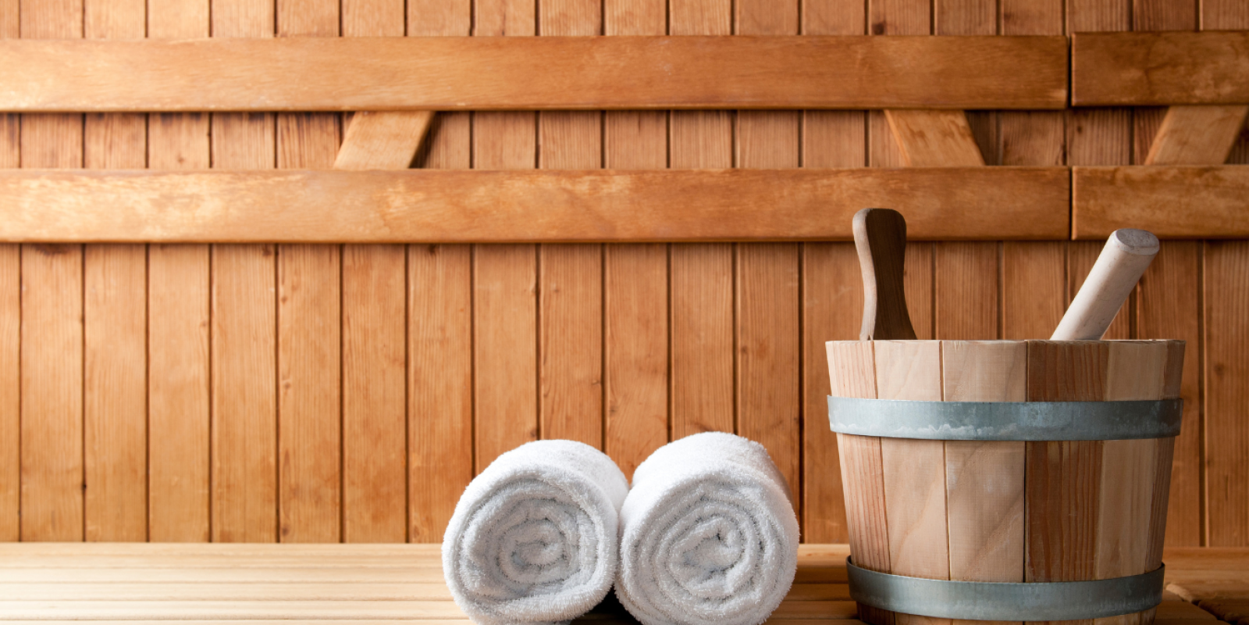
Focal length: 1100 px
Tell me how far into the scene the galvanized metal hoop @ 1005,419 sits, measured from the camera.
1. 37 centimetres
2. 339 centimetres
3. 77 centimetres
4. 162 centimetres
3

what is distance of the spot at 449,460 to the camera
1. 112 centimetres
2. 222 centimetres
1

Depth reading at the spot at 1201,147?
1. 109 centimetres
2. 59 centimetres
3. 202 centimetres
1

Quick sanity check: the spot at 857,134 more than 45 centimetres out from the camera?
1. Yes
2. No
1

